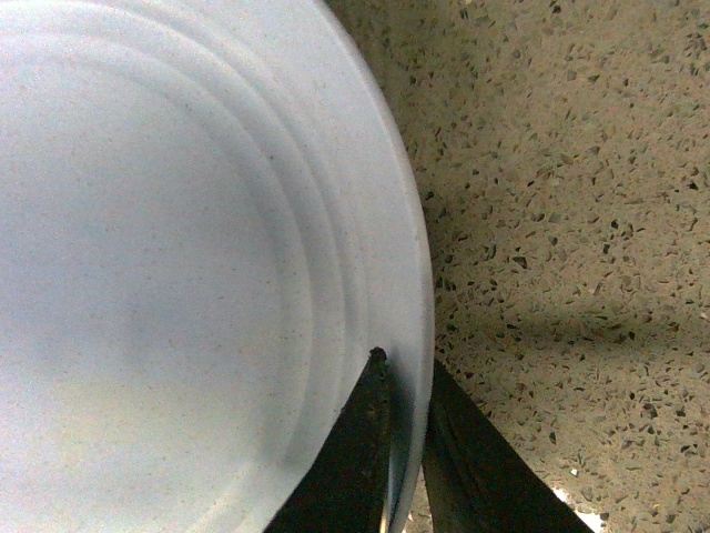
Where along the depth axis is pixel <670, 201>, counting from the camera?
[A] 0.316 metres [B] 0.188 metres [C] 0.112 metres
[C]
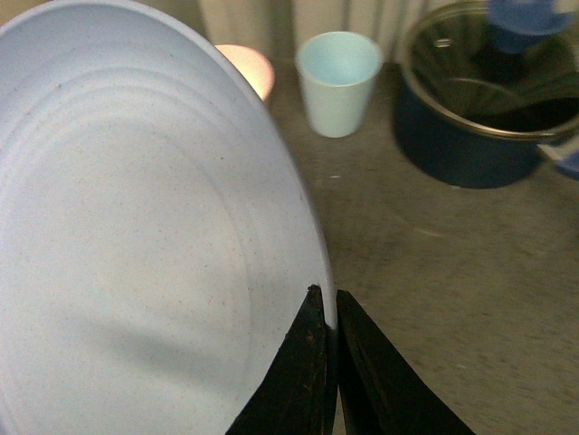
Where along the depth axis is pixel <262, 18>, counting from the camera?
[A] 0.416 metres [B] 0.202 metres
[A]
